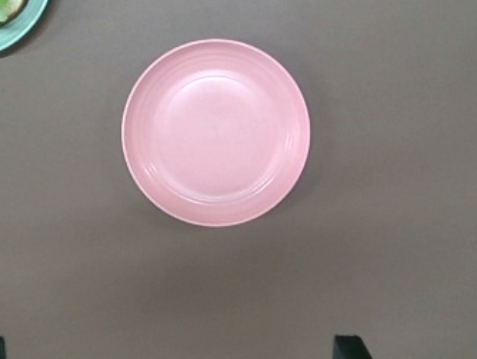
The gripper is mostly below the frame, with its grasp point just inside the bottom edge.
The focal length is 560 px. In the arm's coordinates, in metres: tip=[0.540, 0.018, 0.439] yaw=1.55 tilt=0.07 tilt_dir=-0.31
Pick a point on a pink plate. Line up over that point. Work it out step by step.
Pink plate: pixel (216, 122)
Spot straight below the gripper: (204, 134)
Error right in the image: about 0.013 m
Error up in the image: about 0.013 m
Image right, in the arm's axes = (cos(yaw), sin(yaw)) = (cos(1.55), sin(1.55)) = (0.021, 1.000)
Image up, in the arm's axes = (-sin(yaw), cos(yaw)) = (-1.000, 0.021)
Move = error right * image right + error up * image up = 0.013 * (0.021, 1.000) + 0.013 * (-1.000, 0.021) = (-0.013, 0.013) m
Target = tip + move = (0.540, 0.018) + (-0.013, 0.013) = (0.527, 0.031) m
Distance to move = sqrt((-0.013)^2 + 0.013^2) = 0.018 m
Lined up before moving (within 0.02 m)? 0.018 < 0.02, so yes
